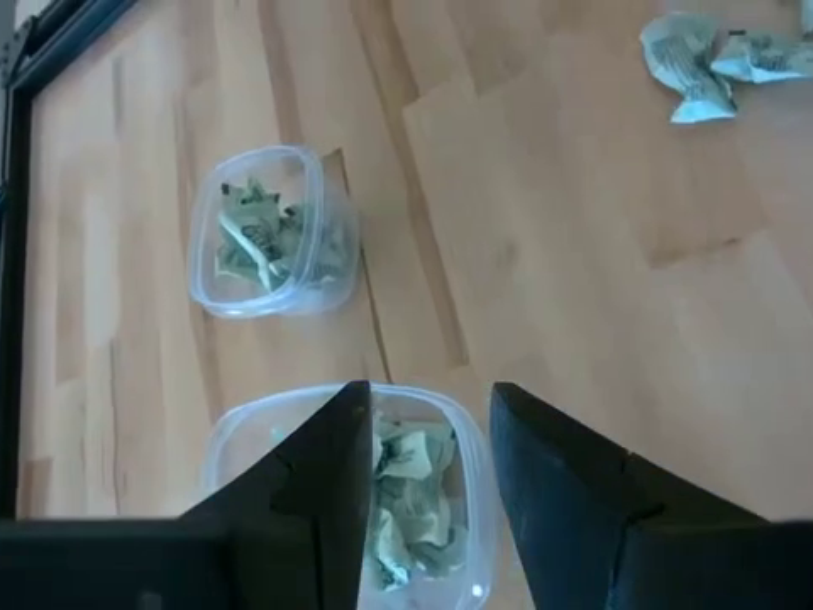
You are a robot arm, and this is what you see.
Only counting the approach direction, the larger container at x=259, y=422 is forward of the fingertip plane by 183 mm.
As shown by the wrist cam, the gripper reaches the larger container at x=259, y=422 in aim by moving down.
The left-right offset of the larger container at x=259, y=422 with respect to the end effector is 83 mm to the left.
